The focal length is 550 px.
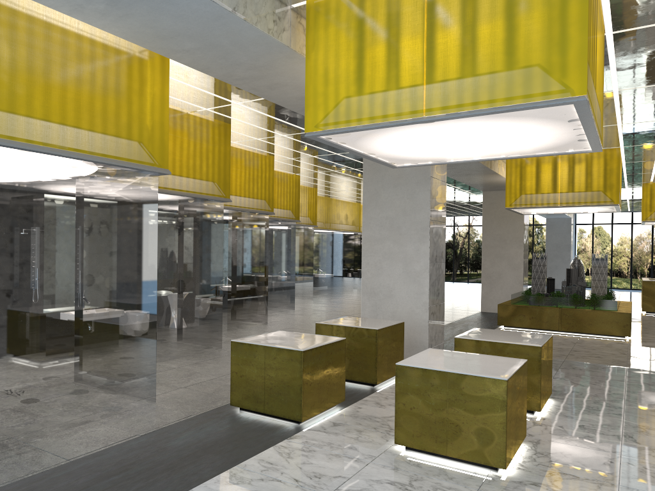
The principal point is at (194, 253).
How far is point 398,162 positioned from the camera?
942 cm

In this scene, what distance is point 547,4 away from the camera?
5.57 meters

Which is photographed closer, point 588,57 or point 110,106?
point 588,57

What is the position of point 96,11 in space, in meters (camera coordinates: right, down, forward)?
(-1.14, -2.83, 6.37)

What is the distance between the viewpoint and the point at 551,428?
8.15 meters

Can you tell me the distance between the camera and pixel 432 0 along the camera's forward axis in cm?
626

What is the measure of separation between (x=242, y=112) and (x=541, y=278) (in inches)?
561

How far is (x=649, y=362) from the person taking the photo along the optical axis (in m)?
13.4

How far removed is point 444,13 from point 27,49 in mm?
5071

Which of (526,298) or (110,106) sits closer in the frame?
(110,106)

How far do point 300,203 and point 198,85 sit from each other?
676 inches

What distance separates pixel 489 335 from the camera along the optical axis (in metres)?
9.66

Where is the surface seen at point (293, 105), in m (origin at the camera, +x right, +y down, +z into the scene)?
(1.90, -2.82, 10.40)

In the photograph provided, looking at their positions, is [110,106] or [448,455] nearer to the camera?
[448,455]

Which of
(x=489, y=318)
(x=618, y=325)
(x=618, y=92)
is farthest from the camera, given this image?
(x=489, y=318)

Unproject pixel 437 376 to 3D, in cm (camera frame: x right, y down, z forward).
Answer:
(301, 152, 678)

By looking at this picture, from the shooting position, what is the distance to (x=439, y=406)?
22.2ft

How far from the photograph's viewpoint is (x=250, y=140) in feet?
53.8

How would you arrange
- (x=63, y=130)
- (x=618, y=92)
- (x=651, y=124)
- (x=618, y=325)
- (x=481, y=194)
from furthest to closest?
(x=481, y=194), (x=618, y=325), (x=651, y=124), (x=618, y=92), (x=63, y=130)

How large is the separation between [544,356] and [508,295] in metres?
16.8

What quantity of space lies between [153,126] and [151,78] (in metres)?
0.77

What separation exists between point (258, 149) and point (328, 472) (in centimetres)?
1302

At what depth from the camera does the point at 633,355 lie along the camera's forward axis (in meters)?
14.2
